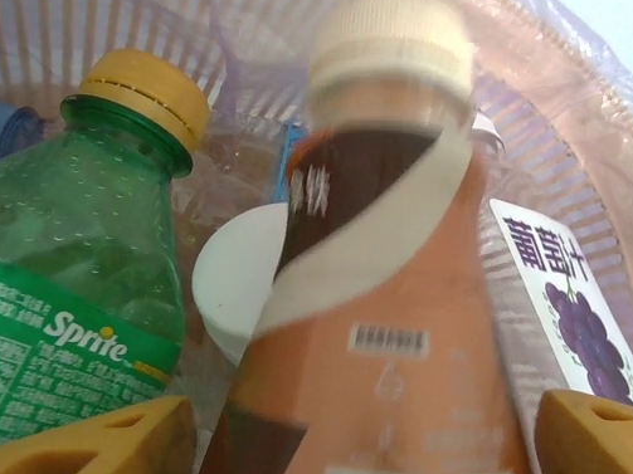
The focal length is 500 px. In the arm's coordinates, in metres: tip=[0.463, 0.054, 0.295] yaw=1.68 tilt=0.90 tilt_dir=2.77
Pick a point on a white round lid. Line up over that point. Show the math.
White round lid: pixel (237, 278)
Spot straight below the gripper: (364, 418)
Gap right in the picture ≈ -0.017 m
Gap up in the picture ≈ 0.033 m
Picture right, in the arm's axes = (cos(yaw), sin(yaw)) = (cos(1.68), sin(1.68)) = (-0.109, 0.994)
Picture up, in the arm's axes = (-sin(yaw), cos(yaw)) = (-0.994, -0.109)
Move = gap right × picture right + gap up × picture up = -0.017 × (-0.109, 0.994) + 0.033 × (-0.994, -0.109) = (-0.031, -0.020) m
New position = tip + move = (0.463, 0.054) + (-0.031, -0.020) = (0.432, 0.034) m
Length of the move = √((-0.031)² + (-0.020)²) = 0.037 m
Lined up before moving (within 0.02 m)? 0.037 ≥ 0.02, so no
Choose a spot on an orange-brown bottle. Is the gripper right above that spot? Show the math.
Orange-brown bottle: pixel (385, 347)
Spot straight below the gripper: (364, 418)
Gap right in the picture ≈ -0.009 m (measured in the arm's xy plane; from this camera angle, the point appears right of the landing spot)
Gap up in the picture ≈ 0.011 m
Picture right, in the arm's axes = (cos(yaw), sin(yaw)) = (cos(1.68), sin(1.68)) = (-0.109, 0.994)
Picture up, in the arm's axes = (-sin(yaw), cos(yaw)) = (-0.994, -0.109)
Move = gap right × picture right + gap up × picture up = -0.009 × (-0.109, 0.994) + 0.011 × (-0.994, -0.109) = (-0.010, -0.010) m
New position = tip + move = (0.463, 0.054) + (-0.010, -0.010) = (0.453, 0.044) m
Length of the move = √((-0.010)² + (-0.010)²) = 0.014 m
Lined up (within 0.02 m)? 0.014 < 0.02, so yes
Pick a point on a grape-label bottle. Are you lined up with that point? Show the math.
Grape-label bottle: pixel (574, 309)
Spot straight below the gripper: (364, 418)
Gap right in the picture ≈ 0.062 m
Gap up in the picture ≈ 0.025 m
Picture right, in the arm's axes = (cos(yaw), sin(yaw)) = (cos(1.68), sin(1.68)) = (-0.109, 0.994)
Picture up, in the arm's axes = (-sin(yaw), cos(yaw)) = (-0.994, -0.109)
Move = gap right × picture right + gap up × picture up = 0.062 × (-0.109, 0.994) + 0.025 × (-0.994, -0.109) = (-0.032, 0.059) m
New position = tip + move = (0.463, 0.054) + (-0.032, 0.059) = (0.431, 0.113) m
Length of the move = √((-0.032)² + 0.059²) = 0.067 m
Lined up (within 0.02 m)? 0.067 ≥ 0.02, so no
